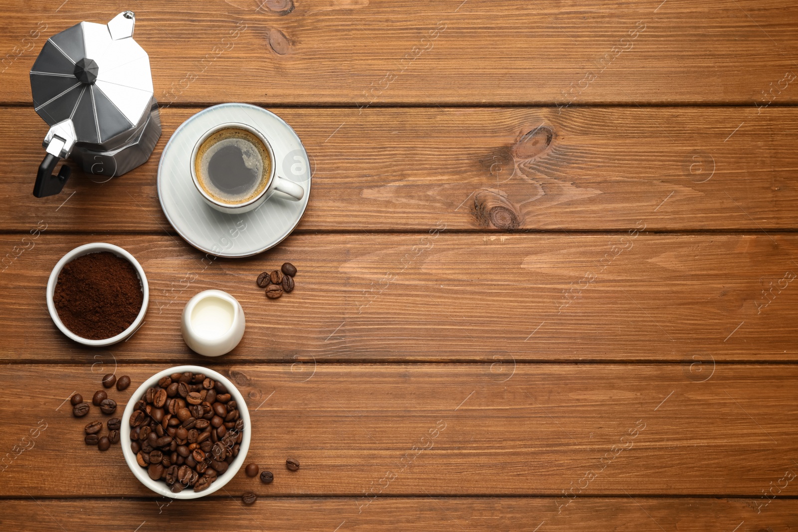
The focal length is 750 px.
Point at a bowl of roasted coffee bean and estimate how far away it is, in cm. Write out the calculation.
Position in the image: (186, 432)
Opposite edges: (157, 493), (215, 372)
Span in pixels = sqrt((215 - 157)^2 + (493 - 372)^2) = 134 px
True span: about 12.0 cm
Depth = focal length * true span / span in pixels = 750 * 12.0 / 134 = 67.2 cm
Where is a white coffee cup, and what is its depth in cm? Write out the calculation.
Position in the image: (270, 178)
Opposite edges: (191, 150), (299, 199)
Span in pixels = sqrt((299 - 191)^2 + (199 - 150)^2) = 119 px
True span: about 10.8 cm
Depth = focal length * true span / span in pixels = 750 * 10.8 / 119 = 68.1 cm
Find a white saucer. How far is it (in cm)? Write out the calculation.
Position in the image: (220, 223)
Opposite edges: (182, 236), (291, 127)
Span in pixels = sqrt((291 - 182)^2 + (236 - 127)^2) = 154 px
True span: about 14.5 cm
Depth = focal length * true span / span in pixels = 750 * 14.5 / 154 = 70.6 cm
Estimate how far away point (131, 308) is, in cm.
69.1
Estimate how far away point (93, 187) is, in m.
0.72
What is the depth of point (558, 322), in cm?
73.5
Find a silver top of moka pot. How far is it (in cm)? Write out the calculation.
Position in the image: (93, 80)
Opposite edges: (53, 124), (134, 16)
Span in pixels = sqrt((134 - 53)^2 + (124 - 16)^2) = 135 px
True span: about 11.5 cm
Depth = focal length * true span / span in pixels = 750 * 11.5 / 135 = 63.9 cm
